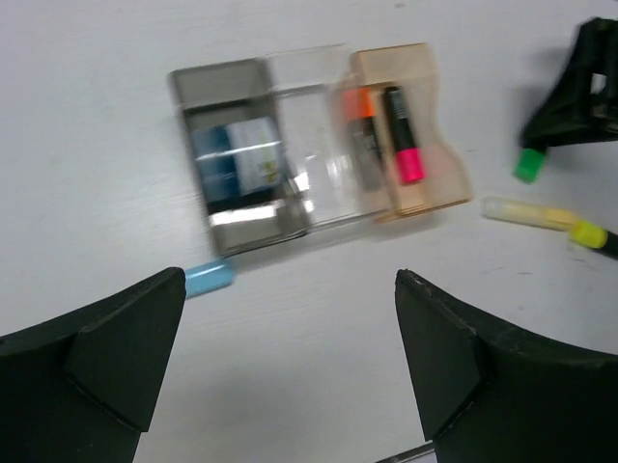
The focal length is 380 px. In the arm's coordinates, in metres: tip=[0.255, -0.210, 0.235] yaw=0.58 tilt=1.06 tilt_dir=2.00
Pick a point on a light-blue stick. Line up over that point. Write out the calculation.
Light-blue stick: pixel (208, 278)
Going straight down, the gripper lands at: (238, 288)
Error right in the picture ~ -0.028 m
Error up in the picture ~ 0.008 m
Picture right, in the arm's axes = (cos(yaw), sin(yaw)) = (cos(0.58), sin(0.58)) = (0.836, 0.548)
Picture up, in the arm's axes = (-sin(yaw), cos(yaw)) = (-0.548, 0.836)
Move = error right * picture right + error up * picture up = -0.028 * (0.836, 0.548) + 0.008 * (-0.548, 0.836) = (-0.028, -0.009) m
Goal = tip + move = (0.255, -0.210) + (-0.028, -0.009) = (0.227, -0.219) m
Length of the move = sqrt((-0.028)**2 + (-0.009)**2) = 0.029 m
Lined up before the move (within 0.02 m)? 0.029 >= 0.02, so no
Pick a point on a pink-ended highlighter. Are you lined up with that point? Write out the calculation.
Pink-ended highlighter: pixel (405, 135)
Going straight down, the gripper lands at: (238, 288)
Error right in the picture ~ 0.168 m
Error up in the picture ~ 0.161 m
Picture right, in the arm's axes = (cos(yaw), sin(yaw)) = (cos(0.58), sin(0.58)) = (0.836, 0.548)
Picture up, in the arm's axes = (-sin(yaw), cos(yaw)) = (-0.548, 0.836)
Move = error right * picture right + error up * picture up = 0.168 * (0.836, 0.548) + 0.161 * (-0.548, 0.836) = (0.052, 0.227) m
Goal = tip + move = (0.255, -0.210) + (0.052, 0.227) = (0.307, 0.017) m
Length of the move = sqrt(0.052**2 + 0.227**2) = 0.233 m
Lined up (within 0.02 m)? 0.233 >= 0.02, so no
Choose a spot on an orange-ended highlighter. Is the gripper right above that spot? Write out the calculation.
Orange-ended highlighter: pixel (362, 130)
Going straight down, the gripper lands at: (238, 288)
Error right in the picture ~ 0.121 m
Error up in the picture ~ 0.163 m
Picture right, in the arm's axes = (cos(yaw), sin(yaw)) = (cos(0.58), sin(0.58)) = (0.836, 0.548)
Picture up, in the arm's axes = (-sin(yaw), cos(yaw)) = (-0.548, 0.836)
Move = error right * picture right + error up * picture up = 0.121 * (0.836, 0.548) + 0.163 * (-0.548, 0.836) = (0.012, 0.203) m
Goal = tip + move = (0.255, -0.210) + (0.012, 0.203) = (0.267, -0.007) m
Length of the move = sqrt(0.012**2 + 0.203**2) = 0.203 m
Lined up (within 0.02 m)? 0.203 >= 0.02, so no
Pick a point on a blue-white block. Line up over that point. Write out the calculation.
Blue-white block: pixel (242, 167)
Going straight down, the gripper lands at: (238, 288)
Error right in the picture ~ -0.005 m
Error up in the picture ~ 0.098 m
Picture right, in the arm's axes = (cos(yaw), sin(yaw)) = (cos(0.58), sin(0.58)) = (0.836, 0.548)
Picture up, in the arm's axes = (-sin(yaw), cos(yaw)) = (-0.548, 0.836)
Move = error right * picture right + error up * picture up = -0.005 * (0.836, 0.548) + 0.098 * (-0.548, 0.836) = (-0.058, 0.079) m
Goal = tip + move = (0.255, -0.210) + (-0.058, 0.079) = (0.197, -0.131) m
Length of the move = sqrt((-0.058)**2 + 0.079**2) = 0.098 m
Lined up before the move (within 0.02 m)? 0.098 >= 0.02, so no
